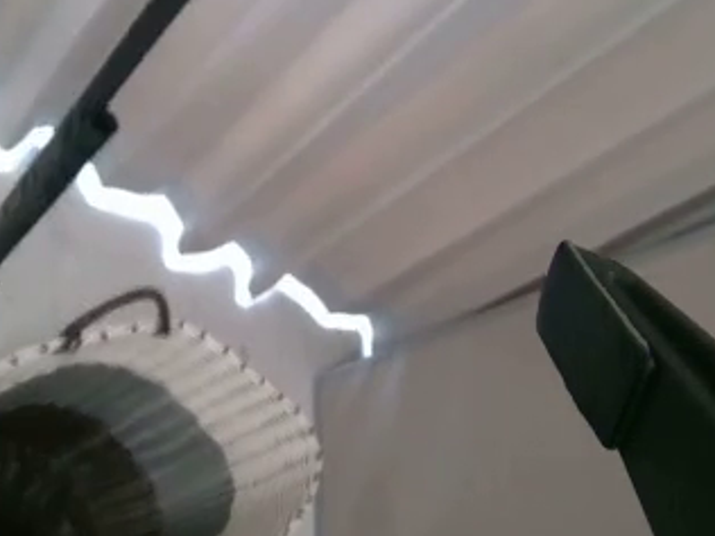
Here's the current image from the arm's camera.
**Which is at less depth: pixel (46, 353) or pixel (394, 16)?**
Out of pixel (46, 353) and pixel (394, 16), closest to the camera is pixel (46, 353).

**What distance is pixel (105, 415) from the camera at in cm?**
The distance from the camera to pixel (105, 415) is 103.5 centimeters.

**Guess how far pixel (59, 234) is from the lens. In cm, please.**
The image puts pixel (59, 234) at a depth of 132.3 centimeters.

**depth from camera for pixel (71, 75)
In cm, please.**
Pixel (71, 75) is at a depth of 118.9 centimeters.

